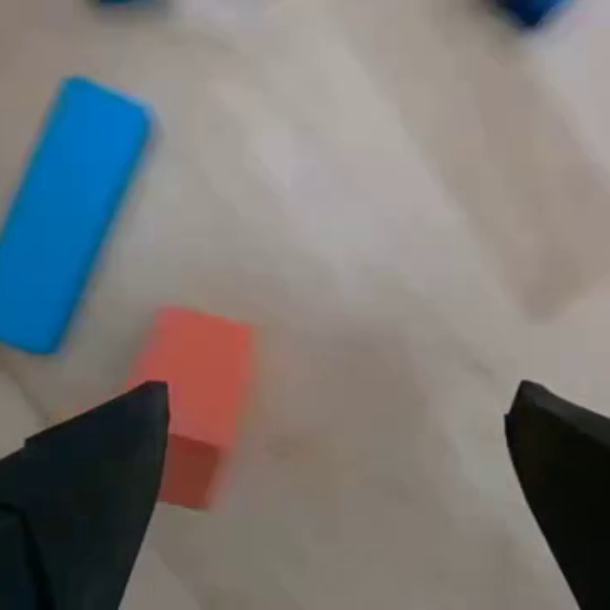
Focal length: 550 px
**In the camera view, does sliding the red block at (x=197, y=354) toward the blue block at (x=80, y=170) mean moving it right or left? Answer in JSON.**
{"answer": "left"}

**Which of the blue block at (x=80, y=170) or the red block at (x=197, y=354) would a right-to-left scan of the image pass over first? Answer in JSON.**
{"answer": "the red block"}

